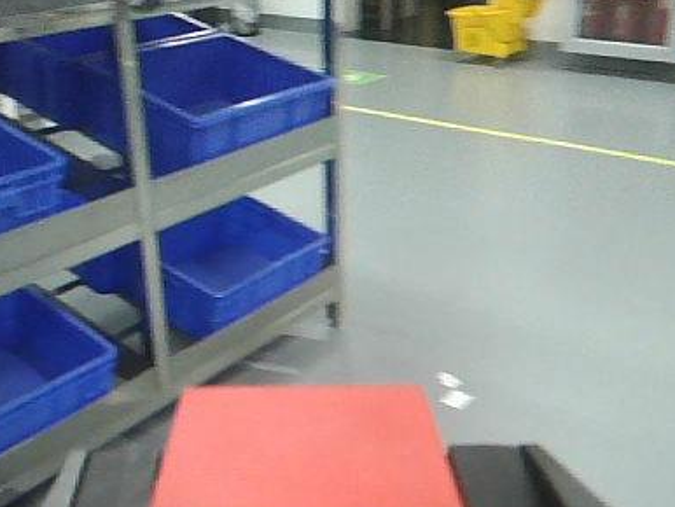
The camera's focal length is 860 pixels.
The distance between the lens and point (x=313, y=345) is 2.25 metres.
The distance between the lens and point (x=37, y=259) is 1.48 metres.
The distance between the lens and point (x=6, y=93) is 1.86 metres.
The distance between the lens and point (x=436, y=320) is 2.38 metres.
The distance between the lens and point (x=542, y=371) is 2.13 metres.
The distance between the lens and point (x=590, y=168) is 3.51 metres.
